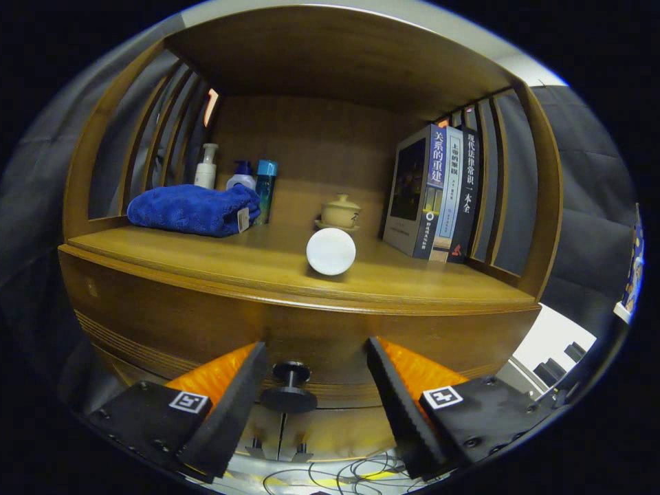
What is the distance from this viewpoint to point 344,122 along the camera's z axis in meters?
0.465

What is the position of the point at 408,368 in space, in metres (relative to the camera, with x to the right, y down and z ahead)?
(0.044, 0.075, 0.102)

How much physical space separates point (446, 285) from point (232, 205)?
0.892 feet

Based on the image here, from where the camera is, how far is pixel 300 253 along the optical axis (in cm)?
23.7

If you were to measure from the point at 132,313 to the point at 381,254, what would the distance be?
0.305 meters

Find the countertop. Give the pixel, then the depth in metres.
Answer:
(227, 258), 0.179 metres

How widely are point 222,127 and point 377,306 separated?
559 millimetres

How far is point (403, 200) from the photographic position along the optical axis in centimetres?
39.5

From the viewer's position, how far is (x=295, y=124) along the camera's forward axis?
45.3cm

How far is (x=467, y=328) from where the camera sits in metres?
0.154

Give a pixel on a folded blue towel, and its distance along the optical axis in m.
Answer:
[193,208], 0.231 m

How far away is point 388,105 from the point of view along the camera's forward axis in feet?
1.467

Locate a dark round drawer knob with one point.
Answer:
[290, 389]

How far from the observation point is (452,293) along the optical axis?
173 millimetres

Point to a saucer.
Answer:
[346, 229]

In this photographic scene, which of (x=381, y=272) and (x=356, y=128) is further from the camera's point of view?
(x=356, y=128)

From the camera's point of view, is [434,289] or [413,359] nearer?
[413,359]

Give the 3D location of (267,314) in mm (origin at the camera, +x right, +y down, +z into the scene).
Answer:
(-39, 48, 133)

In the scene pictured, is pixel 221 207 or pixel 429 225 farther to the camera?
pixel 429 225

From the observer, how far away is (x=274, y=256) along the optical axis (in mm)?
207

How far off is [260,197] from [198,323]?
343mm
